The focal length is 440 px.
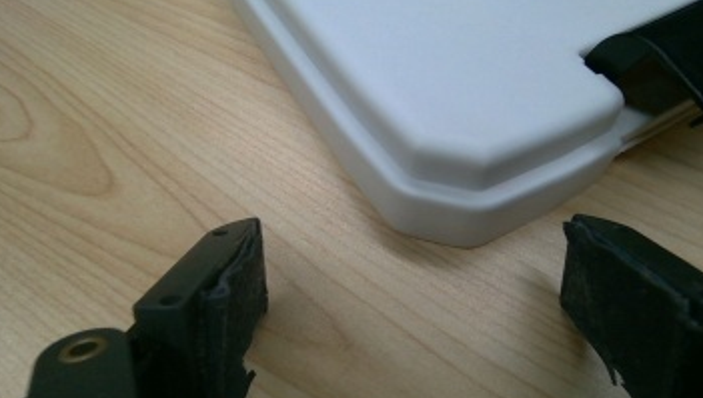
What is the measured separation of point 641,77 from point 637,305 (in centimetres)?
6.3

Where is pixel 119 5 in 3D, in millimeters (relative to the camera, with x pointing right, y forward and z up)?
(-87, 170, 73)

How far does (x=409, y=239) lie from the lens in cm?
11.2

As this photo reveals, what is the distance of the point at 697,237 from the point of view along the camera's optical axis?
0.109 m

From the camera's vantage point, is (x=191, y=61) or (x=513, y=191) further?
(x=191, y=61)

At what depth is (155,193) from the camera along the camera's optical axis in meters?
0.124

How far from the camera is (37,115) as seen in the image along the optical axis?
141 millimetres

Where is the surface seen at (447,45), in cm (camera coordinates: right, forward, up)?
(2.4, 10.8, 3.8)

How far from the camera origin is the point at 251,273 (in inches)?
3.19

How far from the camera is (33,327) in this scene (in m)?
0.105

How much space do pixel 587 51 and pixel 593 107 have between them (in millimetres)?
18

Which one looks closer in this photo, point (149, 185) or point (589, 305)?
point (589, 305)

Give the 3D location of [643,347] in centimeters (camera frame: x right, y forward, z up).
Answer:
(4.5, 6.4, -2.3)

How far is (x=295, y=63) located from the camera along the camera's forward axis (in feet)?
0.405

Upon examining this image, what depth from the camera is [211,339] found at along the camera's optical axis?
0.065 metres

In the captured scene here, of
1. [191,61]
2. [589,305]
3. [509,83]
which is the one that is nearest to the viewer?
[589,305]

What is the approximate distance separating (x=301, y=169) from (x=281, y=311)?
42mm

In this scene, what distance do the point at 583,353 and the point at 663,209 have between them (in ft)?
0.164

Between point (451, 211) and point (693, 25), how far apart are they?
67 millimetres

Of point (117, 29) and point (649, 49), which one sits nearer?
point (649, 49)

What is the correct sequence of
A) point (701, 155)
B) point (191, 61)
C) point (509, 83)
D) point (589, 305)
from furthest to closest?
point (191, 61) > point (701, 155) > point (509, 83) > point (589, 305)

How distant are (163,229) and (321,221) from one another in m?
0.042

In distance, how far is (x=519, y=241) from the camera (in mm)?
110
